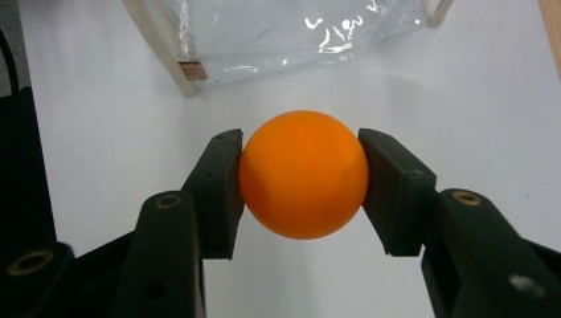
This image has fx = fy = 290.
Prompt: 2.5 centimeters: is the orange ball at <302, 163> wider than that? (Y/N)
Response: Y.

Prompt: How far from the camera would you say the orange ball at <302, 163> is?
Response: ~8.8 centimeters.

